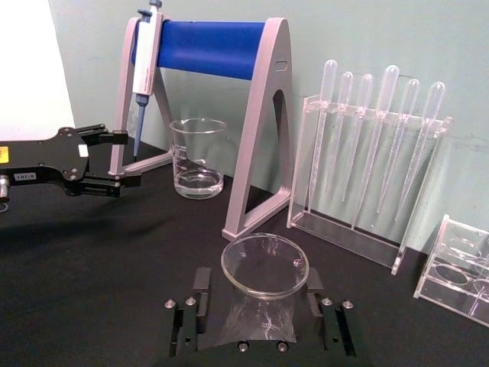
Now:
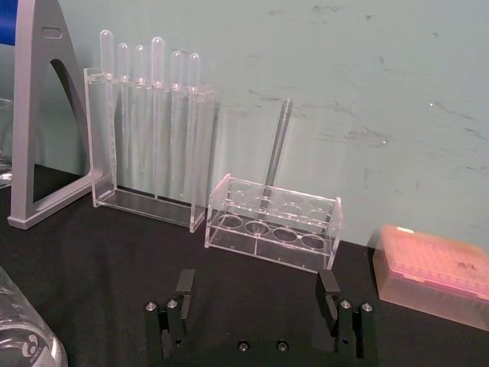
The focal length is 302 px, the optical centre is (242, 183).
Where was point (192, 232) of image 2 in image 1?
[394, 274]
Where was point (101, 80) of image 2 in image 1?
[317, 108]
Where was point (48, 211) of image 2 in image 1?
[251, 227]
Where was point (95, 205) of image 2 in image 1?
[289, 226]
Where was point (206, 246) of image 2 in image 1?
[415, 296]
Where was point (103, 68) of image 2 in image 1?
[322, 96]
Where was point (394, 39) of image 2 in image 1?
out of view
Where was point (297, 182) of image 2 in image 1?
out of view
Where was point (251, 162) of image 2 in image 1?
[478, 204]
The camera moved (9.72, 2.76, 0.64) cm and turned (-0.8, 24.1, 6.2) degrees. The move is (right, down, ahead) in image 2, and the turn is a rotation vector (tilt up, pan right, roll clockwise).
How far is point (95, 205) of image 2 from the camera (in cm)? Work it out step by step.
Same point in image 1: (289, 226)
Lens distortion: small
Without the rotation = (289, 226) rotated by (0.8, -24.1, -6.2) degrees = (164, 224)
Disparity in x = 164 − 95 = 69 px
Pixels from centre = 164 − 242 = -78 px
Depth = (focal length × move right − pixels from centre × move ahead) / disparity = (302 × 9.72 − (-78) × 0.64) / 69 = (2935.44 − (-49.92)) / 69 = 2985.36 / 69 = 43.3 cm
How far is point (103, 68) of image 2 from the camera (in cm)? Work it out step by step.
Same point in image 1: (322, 96)
Lens distortion: small
Without the rotation = (322, 96) rotated by (0.8, -24.1, -6.2) degrees = (183, 92)
Disparity in x = 183 − 103 = 80 px
Pixels from centre = 183 − 242 = -59 px
Depth = (focal length × move right − pixels from centre × move ahead) / disparity = (302 × 9.72 − (-59) × 0.64) / 80 = (2935.44 − (-37.76)) / 80 = 2973.2 / 80 = 37.2 cm
